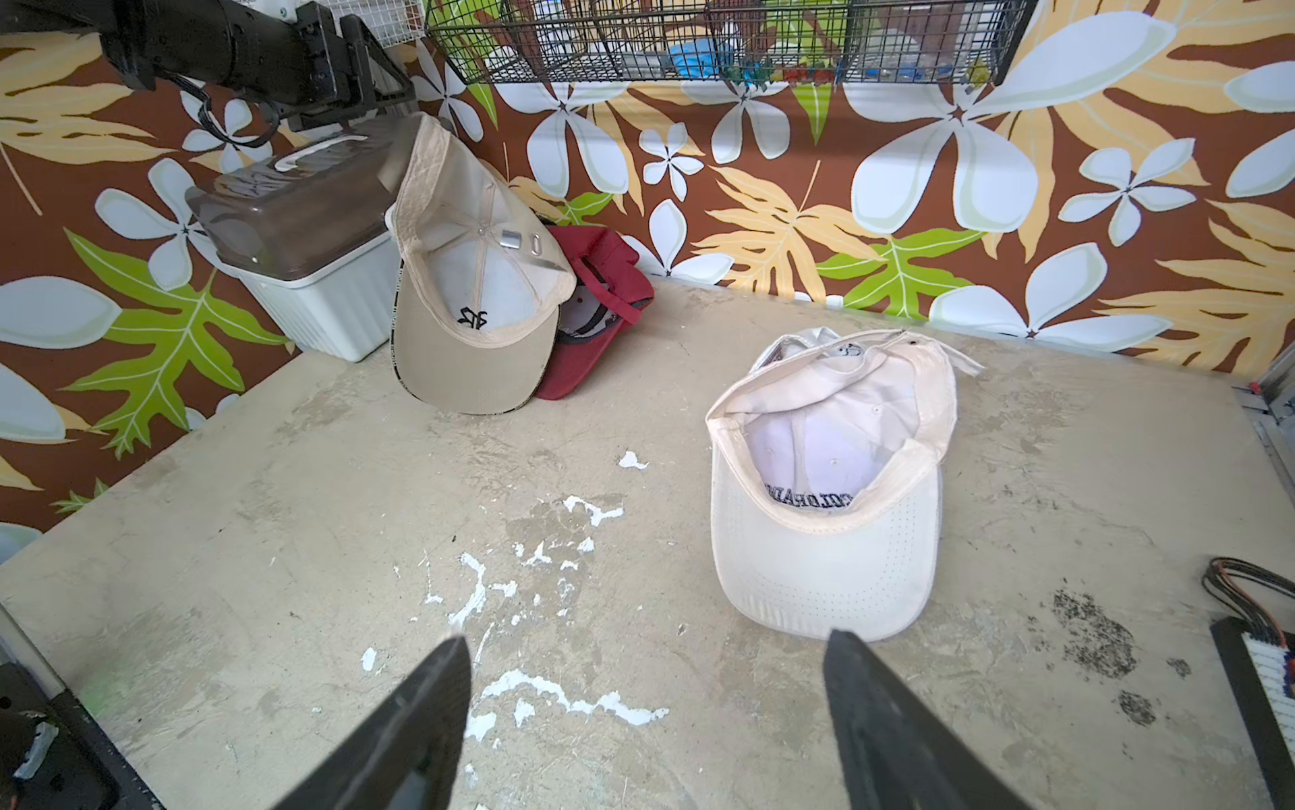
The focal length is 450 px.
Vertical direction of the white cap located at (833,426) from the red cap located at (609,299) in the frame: down
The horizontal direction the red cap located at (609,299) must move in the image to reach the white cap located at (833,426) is right.
